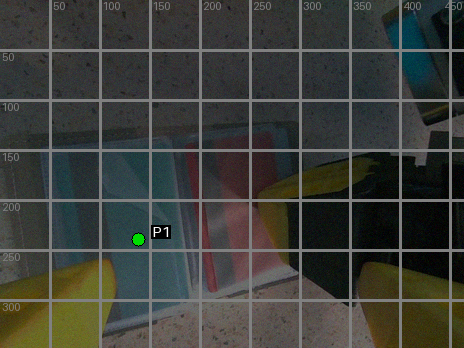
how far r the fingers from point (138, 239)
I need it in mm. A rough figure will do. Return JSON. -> {"estimate_mm": 70}
